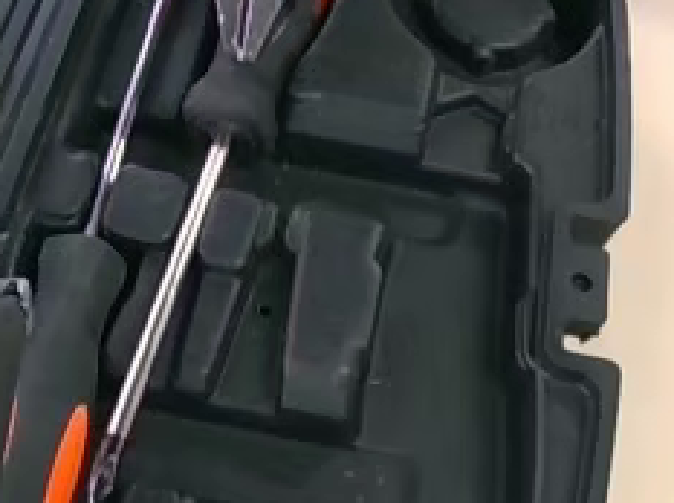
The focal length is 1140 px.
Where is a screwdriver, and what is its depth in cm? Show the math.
Pixel: (79, 270)
Opposite edges: (35, 274), (117, 293)
Apparent size = √((117 - 35)² + (293 - 274)²) = 84 px
True size ≈ 1.7 cm
Distance from the camera = focal length · true size / apparent size = 1140 · 1.7 / 84 = 23.1 cm
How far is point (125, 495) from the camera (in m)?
0.225
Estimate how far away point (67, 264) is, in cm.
23.7
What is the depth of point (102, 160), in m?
0.253
